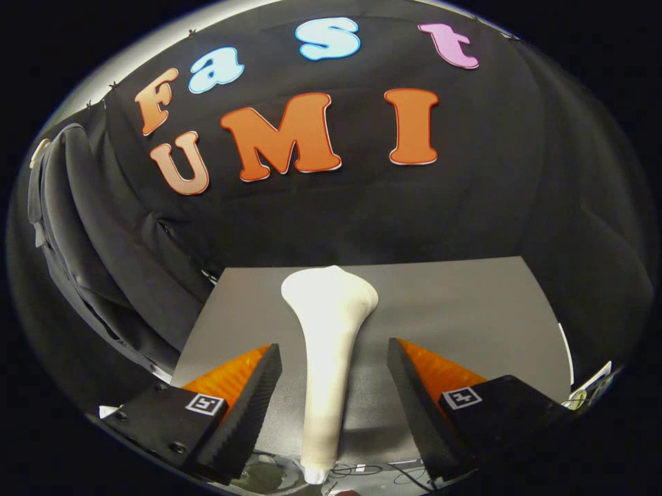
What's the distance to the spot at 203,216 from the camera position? The distance between the camera and the spot at 203,216 comes out to 40.2 in.
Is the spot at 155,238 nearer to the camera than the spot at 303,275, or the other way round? Comparing the spot at 303,275 with the spot at 155,238, the nearer to the camera is the spot at 303,275.
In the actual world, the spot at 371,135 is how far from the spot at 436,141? distance from the spot at 371,135 to the spot at 436,141 is roughly 9.1 in
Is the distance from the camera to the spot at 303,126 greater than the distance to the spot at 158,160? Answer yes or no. No.
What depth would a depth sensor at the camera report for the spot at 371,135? From the lens, the spot at 371,135 is about 26.2 in away.
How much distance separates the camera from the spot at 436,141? The distance from the camera to the spot at 436,141 is 25.3 in.
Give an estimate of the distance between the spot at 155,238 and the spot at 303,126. The distance of the spot at 155,238 from the spot at 303,126 is about 43.8 in.
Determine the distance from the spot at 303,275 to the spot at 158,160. Between the spot at 303,275 and the spot at 158,160, the distance is 40.8 in.
